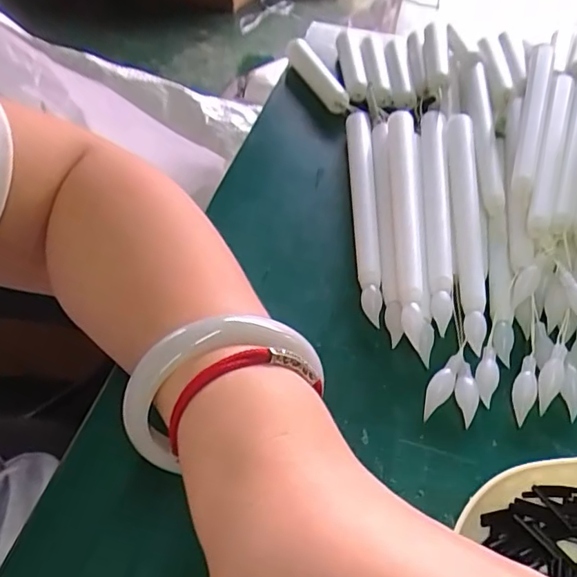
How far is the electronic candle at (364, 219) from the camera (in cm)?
31.8
